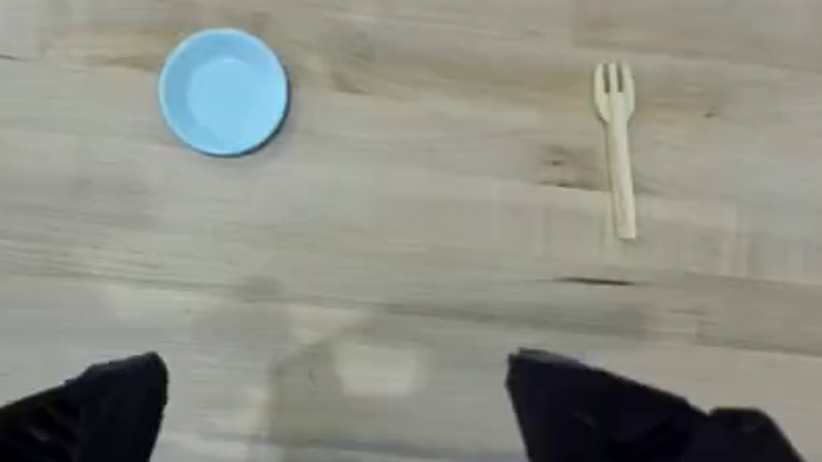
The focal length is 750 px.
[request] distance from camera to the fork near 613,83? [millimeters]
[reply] Depth: 481 mm.
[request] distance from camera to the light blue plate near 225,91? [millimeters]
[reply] Depth: 470 mm.
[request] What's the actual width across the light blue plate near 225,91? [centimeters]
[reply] My estimate is 8 cm.
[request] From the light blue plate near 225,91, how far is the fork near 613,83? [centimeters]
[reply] I'd say 25 cm.
